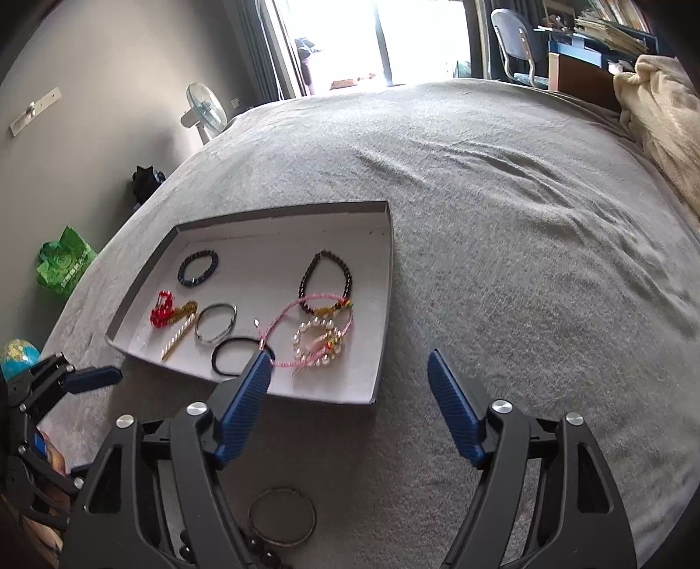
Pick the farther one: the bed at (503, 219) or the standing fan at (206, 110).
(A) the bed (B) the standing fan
B
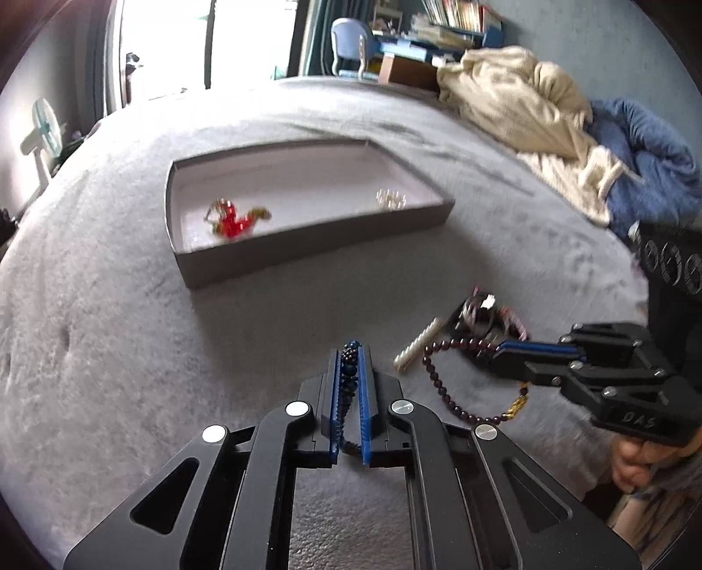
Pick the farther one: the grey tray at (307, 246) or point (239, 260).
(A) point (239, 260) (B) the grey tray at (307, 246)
B
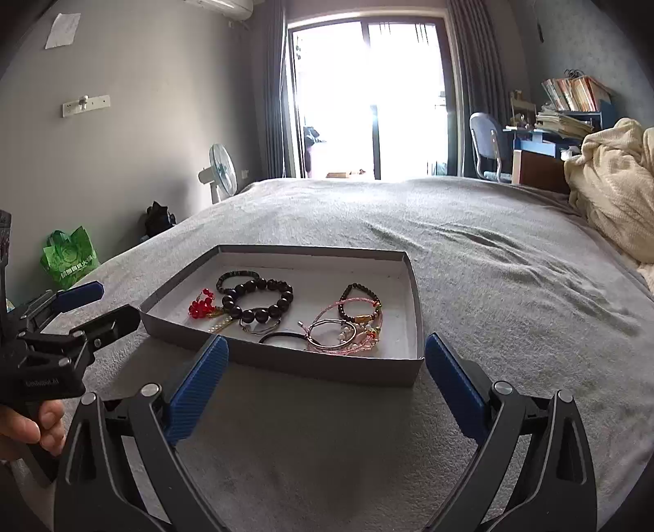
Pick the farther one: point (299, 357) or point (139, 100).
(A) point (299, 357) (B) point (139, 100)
B
